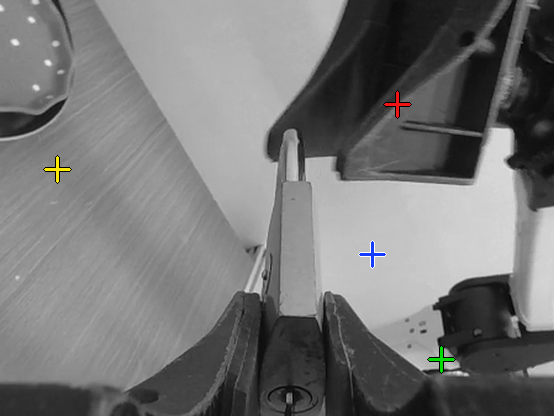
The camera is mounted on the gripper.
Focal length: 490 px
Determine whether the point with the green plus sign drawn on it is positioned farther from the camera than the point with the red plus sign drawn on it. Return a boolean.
True
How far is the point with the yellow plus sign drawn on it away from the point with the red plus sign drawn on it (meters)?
0.449
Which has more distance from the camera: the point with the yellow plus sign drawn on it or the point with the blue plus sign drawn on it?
point with the blue plus sign drawn on it
